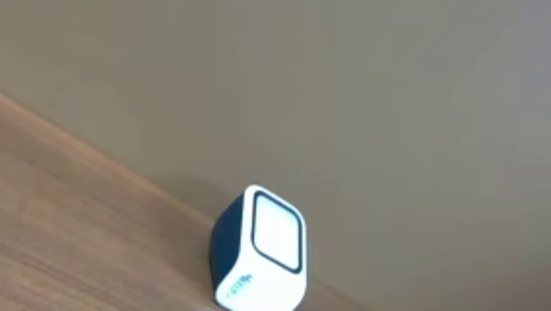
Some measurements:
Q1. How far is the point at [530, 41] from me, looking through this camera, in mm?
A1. Looks like 710mm.

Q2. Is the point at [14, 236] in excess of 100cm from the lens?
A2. Nope.

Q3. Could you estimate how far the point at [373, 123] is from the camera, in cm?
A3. It's 73.5cm away.

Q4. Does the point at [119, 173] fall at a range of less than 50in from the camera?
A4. Yep.

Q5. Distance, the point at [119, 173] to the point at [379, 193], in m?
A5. I get 0.309m.

